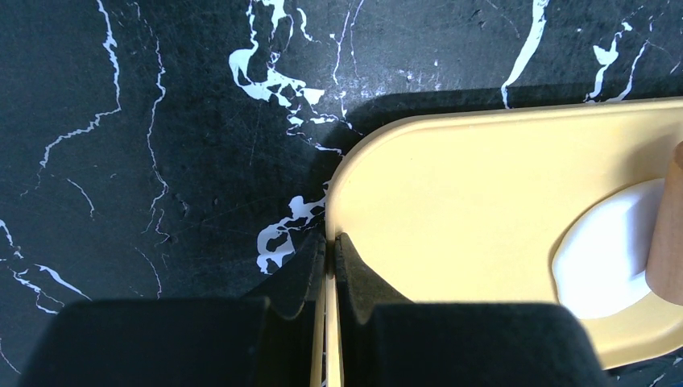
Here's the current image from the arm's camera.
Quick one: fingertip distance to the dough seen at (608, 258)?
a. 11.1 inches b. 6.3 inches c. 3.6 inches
b. 6.3 inches
